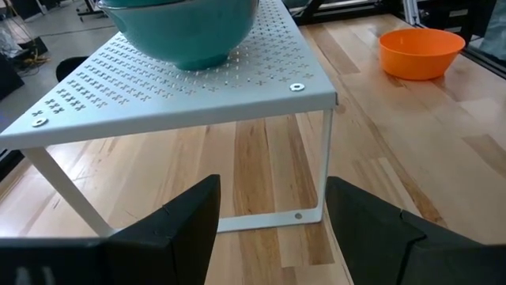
What side-to-side motion aligns the claw with the bowl at <422, 58>? No need to be exact.
Answer:
Right 23 cm
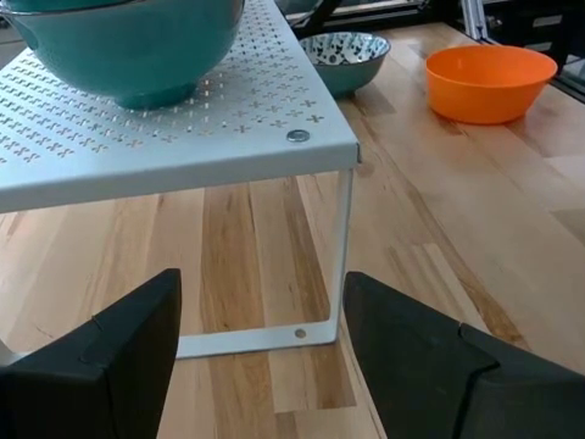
What side-to-side motion aligns the claw with the bowl at <495, 98>? No need to be exact.
Answer:
Right 24 cm
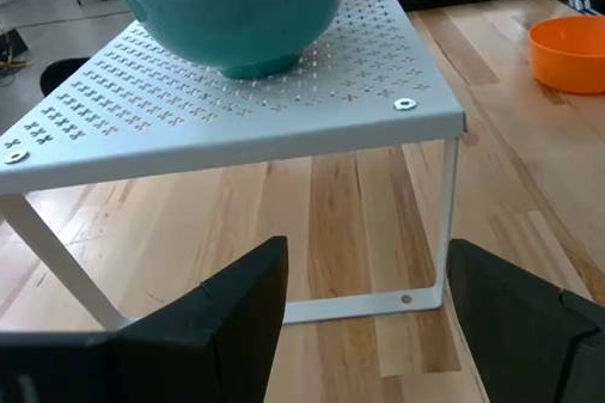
What side-to-side motion aligns the claw with the bowl at <582, 72>? No need to be exact.
Answer:
Right 23 cm
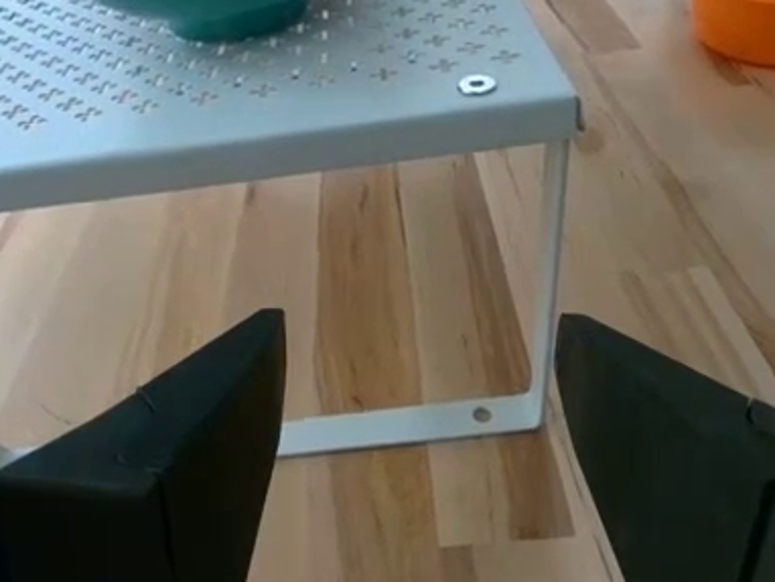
What side-to-side motion aligns the claw with the bowl at <767, 27>? No need to be exact.
Answer:
Right 22 cm
